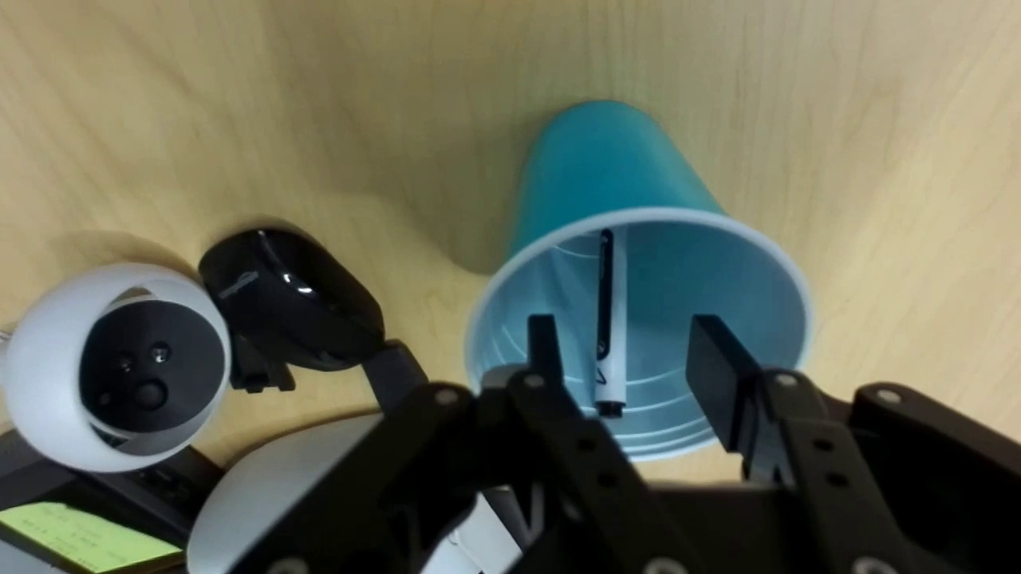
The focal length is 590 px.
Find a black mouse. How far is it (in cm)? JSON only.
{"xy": [296, 304], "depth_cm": 26.7}
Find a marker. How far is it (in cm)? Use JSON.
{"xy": [611, 324], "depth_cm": 21.2}
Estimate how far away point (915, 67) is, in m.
0.230
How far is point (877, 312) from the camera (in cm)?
30.5
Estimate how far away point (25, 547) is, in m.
0.359
